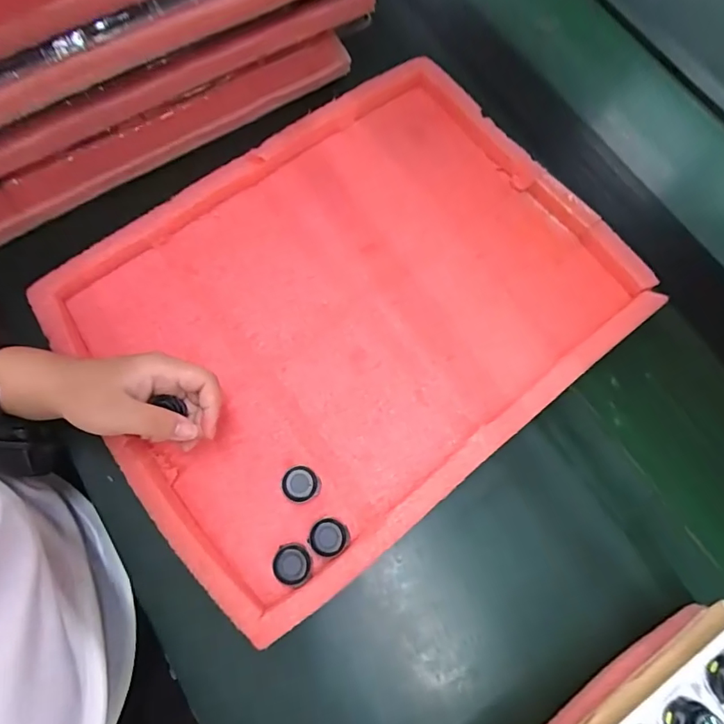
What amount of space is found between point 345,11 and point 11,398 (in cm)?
44.7

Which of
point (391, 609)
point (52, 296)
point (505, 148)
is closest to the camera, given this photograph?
point (391, 609)

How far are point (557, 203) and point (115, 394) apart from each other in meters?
0.423

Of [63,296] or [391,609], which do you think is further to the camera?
[63,296]

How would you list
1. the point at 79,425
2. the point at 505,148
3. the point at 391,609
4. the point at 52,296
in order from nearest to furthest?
the point at 79,425 < the point at 391,609 < the point at 52,296 < the point at 505,148

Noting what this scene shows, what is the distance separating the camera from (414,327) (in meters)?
0.429

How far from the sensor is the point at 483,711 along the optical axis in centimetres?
36.4

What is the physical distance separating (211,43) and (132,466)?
36.0 cm

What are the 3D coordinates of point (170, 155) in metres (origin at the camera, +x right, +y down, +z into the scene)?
(-0.198, -0.213, 0.480)

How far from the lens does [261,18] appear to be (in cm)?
40.4

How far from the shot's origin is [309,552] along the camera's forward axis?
1.206 feet

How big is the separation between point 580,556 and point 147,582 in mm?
365

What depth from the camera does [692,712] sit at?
0.989ft

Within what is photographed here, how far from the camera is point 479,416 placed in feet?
1.322

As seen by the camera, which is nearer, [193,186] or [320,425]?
[320,425]

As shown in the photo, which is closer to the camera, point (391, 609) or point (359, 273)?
point (391, 609)

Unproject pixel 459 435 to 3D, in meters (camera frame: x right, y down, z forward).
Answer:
(0.084, 0.063, 0.400)

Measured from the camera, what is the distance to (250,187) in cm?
46.6

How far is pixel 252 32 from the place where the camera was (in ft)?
1.347

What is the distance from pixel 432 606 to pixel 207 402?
0.248 meters

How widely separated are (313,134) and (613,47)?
1.886 ft

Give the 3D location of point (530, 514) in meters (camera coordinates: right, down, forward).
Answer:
(0.146, 0.132, 0.404)

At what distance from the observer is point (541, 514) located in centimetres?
40.3
